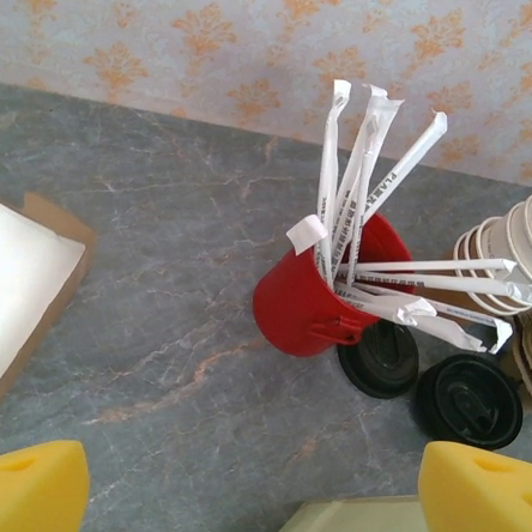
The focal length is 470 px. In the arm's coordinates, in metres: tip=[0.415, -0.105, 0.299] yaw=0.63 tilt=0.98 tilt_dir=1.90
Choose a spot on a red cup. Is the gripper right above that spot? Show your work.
Red cup: pixel (298, 314)
Spot straight below the gripper: (95, 506)
Error right in the picture ≈ 0.132 m
Error up in the picture ≈ 0.139 m
Picture right, in the arm's axes = (cos(yaw), sin(yaw)) = (cos(0.63), sin(0.63)) = (0.808, 0.589)
Picture up, in the arm's axes = (-sin(yaw), cos(yaw)) = (-0.589, 0.808)
Move = error right · picture right + error up · picture up = 0.132 · (0.808, 0.589) + 0.139 · (-0.589, 0.808) = (0.025, 0.190) m
New position = tip + move = (0.415, -0.105) + (0.025, 0.190) = (0.440, 0.085) m
Distance to move = √(0.025² + 0.190²) = 0.192 m
Lined up (within 0.02 m)? 0.192 ≥ 0.02, so no
